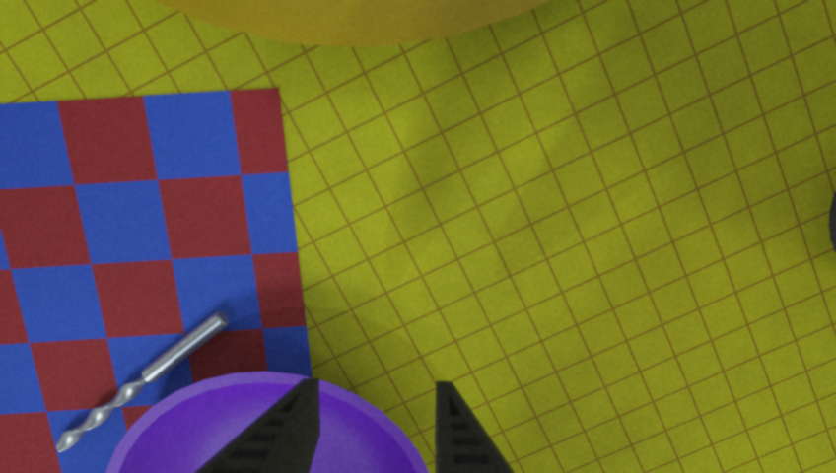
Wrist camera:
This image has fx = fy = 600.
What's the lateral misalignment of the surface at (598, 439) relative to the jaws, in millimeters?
61 mm to the right

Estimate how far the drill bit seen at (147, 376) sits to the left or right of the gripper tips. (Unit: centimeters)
7 cm to the left

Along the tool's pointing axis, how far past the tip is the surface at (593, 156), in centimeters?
4 cm

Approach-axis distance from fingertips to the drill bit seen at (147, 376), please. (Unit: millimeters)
33 mm

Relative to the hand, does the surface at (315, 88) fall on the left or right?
left

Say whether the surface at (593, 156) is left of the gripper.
no

